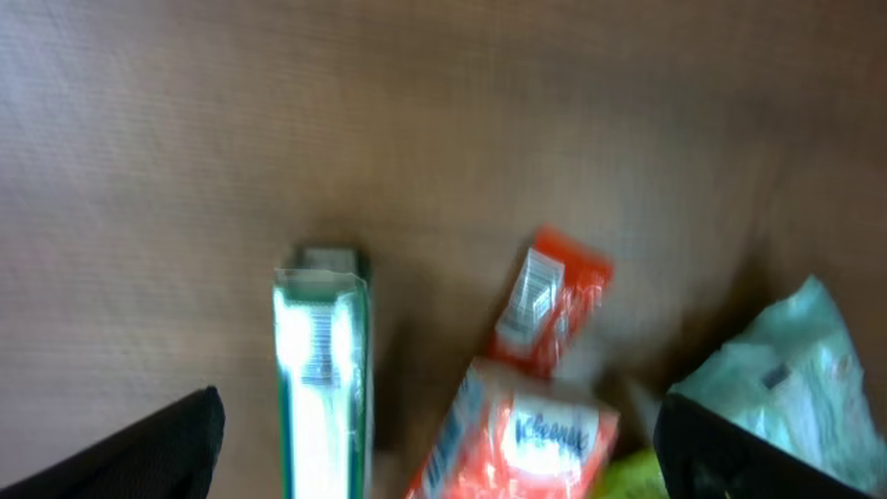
Can you tell me the distance from the gripper's fingers to the red stick pack at (564, 276)?
8.9 cm
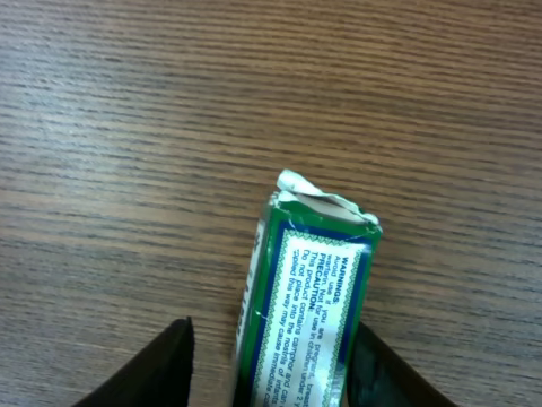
Can you tell me the distance from the gripper's fingers to the green box at (318, 235)?
3.4 cm
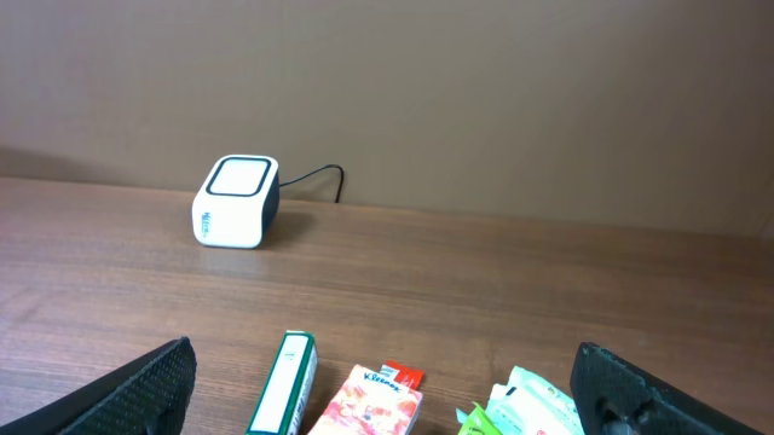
Can you tell me the distance from the gripper's fingers to the narrow green-edged box at (278, 415)?
19.4 cm
